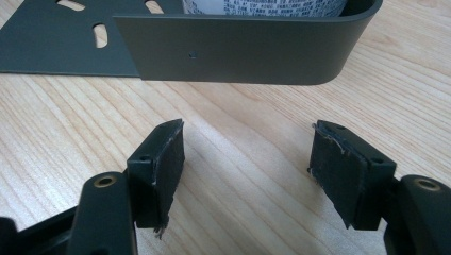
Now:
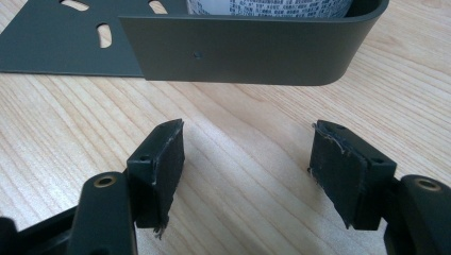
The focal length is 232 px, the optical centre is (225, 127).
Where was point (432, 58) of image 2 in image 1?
[427, 58]
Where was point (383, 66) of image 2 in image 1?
[378, 65]
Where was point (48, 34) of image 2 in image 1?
[44, 34]
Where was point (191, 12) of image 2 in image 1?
[187, 11]
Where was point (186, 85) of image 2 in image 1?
[182, 85]
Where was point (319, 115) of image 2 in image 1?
[314, 114]
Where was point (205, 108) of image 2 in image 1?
[201, 108]
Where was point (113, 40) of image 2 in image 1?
[109, 40]
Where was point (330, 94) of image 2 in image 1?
[325, 93]
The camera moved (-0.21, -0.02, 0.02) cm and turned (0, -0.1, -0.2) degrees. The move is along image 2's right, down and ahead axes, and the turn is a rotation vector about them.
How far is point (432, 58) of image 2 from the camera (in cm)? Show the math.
Match in image 1: (427, 58)
Lens distortion: small
Corrected for the turn = (427, 58) rotated by (0, 0.1, 0.2) degrees = (428, 59)
Shift in x = 428 − 432 = -4 px, too small to triangulate
Depth by eye ≈ 14.1 cm
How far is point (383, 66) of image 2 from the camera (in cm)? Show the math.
Match in image 1: (378, 65)
Lens distortion: small
Corrected for the turn = (378, 65) rotated by (0, 0.1, 0.2) degrees = (379, 65)
Shift in x = 379 − 383 = -4 px, too small to triangulate
Depth by eye ≈ 13.8 cm
